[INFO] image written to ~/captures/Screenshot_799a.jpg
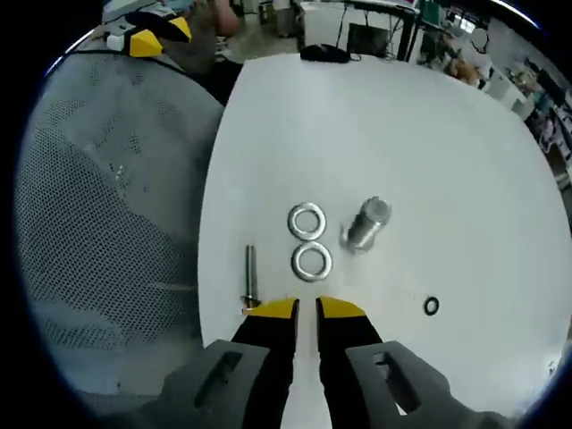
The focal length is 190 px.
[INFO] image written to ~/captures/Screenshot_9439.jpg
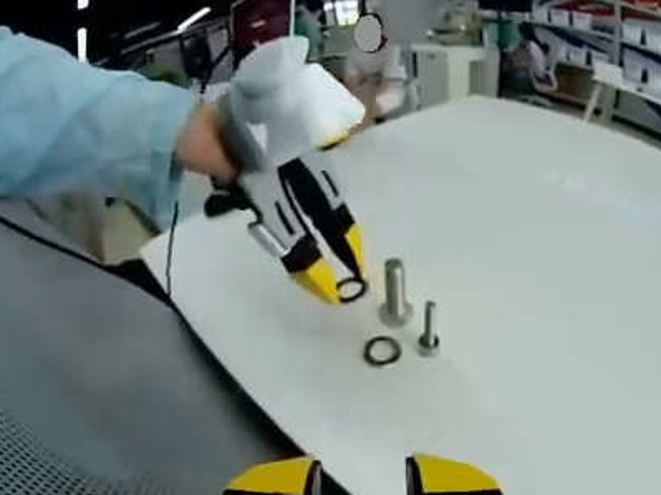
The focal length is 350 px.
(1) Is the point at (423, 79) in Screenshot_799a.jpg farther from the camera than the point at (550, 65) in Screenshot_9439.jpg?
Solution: Nope
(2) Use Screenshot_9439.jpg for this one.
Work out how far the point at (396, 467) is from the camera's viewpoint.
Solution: 8.6in
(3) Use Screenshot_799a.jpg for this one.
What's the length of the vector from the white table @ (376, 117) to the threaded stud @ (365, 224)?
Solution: 8.0in
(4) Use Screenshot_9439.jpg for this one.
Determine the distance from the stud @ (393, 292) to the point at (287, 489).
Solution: 9.9in
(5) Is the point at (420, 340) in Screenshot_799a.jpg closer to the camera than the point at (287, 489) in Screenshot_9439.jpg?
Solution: Nope
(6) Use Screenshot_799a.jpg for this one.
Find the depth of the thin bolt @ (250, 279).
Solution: 6.3in
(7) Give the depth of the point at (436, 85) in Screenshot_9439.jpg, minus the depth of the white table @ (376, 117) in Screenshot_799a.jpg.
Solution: 117.5in
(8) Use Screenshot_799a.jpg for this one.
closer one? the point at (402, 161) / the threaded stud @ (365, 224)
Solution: The threaded stud @ (365, 224)
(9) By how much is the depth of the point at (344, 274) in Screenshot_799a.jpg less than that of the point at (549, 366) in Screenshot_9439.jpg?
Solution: 3.9in
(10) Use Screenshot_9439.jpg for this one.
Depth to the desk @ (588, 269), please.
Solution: 13.6in
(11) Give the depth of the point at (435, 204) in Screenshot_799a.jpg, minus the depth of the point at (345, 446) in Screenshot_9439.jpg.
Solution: -2.5in
